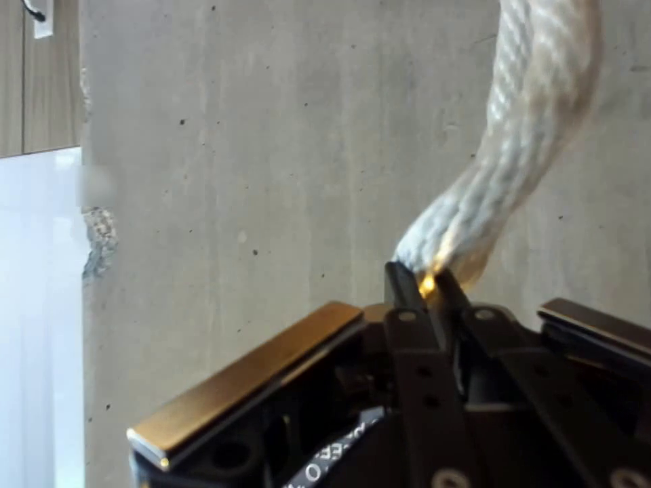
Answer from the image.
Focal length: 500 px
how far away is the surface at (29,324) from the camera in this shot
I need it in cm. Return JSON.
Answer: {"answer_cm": 123.9}
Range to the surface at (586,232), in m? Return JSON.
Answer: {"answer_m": 0.448}
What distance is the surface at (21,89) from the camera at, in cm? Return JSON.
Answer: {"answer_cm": 160.6}
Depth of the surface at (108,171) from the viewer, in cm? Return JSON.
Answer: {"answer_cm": 66.6}
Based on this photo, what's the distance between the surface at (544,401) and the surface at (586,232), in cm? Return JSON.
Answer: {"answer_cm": 41.3}
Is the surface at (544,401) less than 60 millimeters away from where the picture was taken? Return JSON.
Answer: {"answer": false}
